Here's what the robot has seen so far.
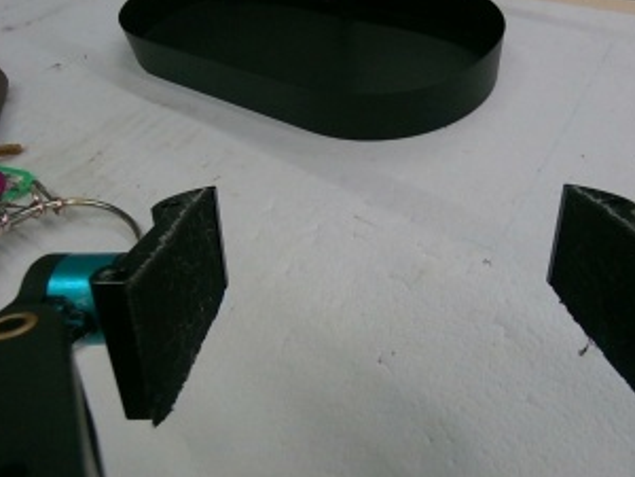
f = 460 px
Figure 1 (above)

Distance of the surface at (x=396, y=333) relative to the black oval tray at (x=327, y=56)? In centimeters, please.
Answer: 22.8
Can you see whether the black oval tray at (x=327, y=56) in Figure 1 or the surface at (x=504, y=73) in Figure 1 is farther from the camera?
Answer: black oval tray at (x=327, y=56) in Figure 1
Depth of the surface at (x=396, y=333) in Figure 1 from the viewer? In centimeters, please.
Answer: 17.5
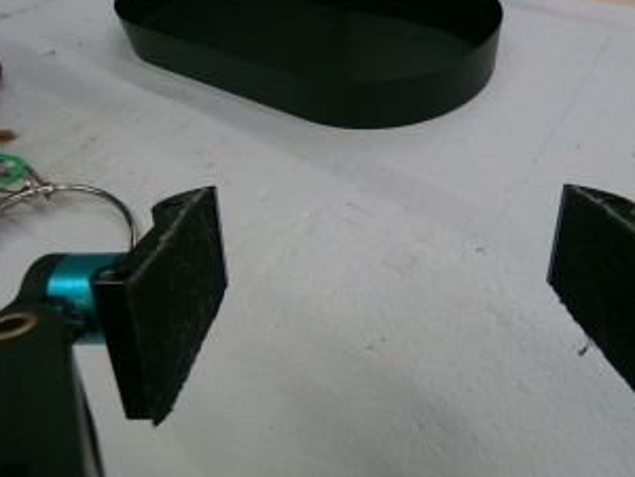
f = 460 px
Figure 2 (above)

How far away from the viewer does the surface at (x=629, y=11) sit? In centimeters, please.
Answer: 30.5
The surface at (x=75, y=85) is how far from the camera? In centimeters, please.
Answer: 33.6
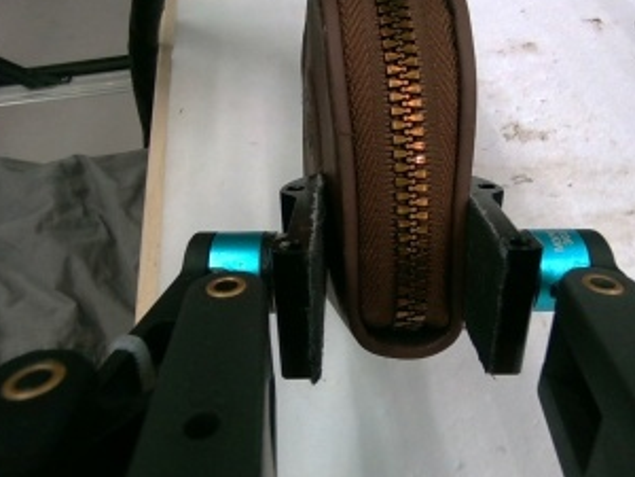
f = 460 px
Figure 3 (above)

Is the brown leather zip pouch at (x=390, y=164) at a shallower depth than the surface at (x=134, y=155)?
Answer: yes
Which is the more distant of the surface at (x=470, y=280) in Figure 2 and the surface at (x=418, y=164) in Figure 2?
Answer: surface at (x=418, y=164) in Figure 2
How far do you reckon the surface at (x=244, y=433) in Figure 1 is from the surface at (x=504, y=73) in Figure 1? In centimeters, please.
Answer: 25.6
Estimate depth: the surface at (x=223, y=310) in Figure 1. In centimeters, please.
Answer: 19.5
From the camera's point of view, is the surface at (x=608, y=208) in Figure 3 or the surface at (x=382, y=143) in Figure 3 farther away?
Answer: surface at (x=608, y=208) in Figure 3
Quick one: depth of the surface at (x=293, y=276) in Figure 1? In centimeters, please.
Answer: 20.2
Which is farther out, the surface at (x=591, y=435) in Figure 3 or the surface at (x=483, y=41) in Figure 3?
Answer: surface at (x=483, y=41) in Figure 3
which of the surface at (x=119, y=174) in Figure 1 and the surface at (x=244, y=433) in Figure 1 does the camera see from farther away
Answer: surface at (x=119, y=174) in Figure 1
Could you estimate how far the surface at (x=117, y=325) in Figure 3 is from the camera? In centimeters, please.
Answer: 28.2
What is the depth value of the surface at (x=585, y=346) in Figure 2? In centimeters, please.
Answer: 15.4
